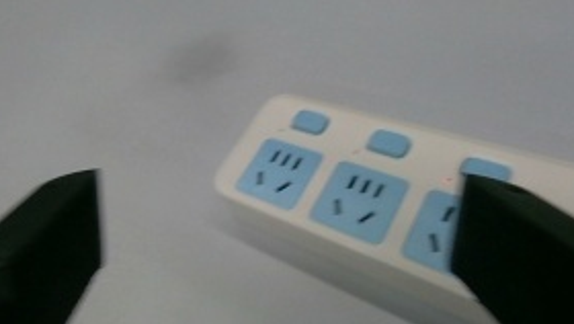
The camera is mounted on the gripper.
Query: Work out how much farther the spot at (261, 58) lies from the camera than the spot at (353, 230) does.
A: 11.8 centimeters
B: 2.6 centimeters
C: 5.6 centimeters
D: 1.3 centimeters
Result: A
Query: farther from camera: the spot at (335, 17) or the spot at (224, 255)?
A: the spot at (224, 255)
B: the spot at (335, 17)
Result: B
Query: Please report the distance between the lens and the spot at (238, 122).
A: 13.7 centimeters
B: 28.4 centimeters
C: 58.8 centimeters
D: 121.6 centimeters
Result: B
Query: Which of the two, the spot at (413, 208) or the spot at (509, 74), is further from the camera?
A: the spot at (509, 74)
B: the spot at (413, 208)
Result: A
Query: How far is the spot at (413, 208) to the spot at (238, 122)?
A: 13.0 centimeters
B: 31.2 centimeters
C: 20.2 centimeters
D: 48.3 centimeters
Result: A
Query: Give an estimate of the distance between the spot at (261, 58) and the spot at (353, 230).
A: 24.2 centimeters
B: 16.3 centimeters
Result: B
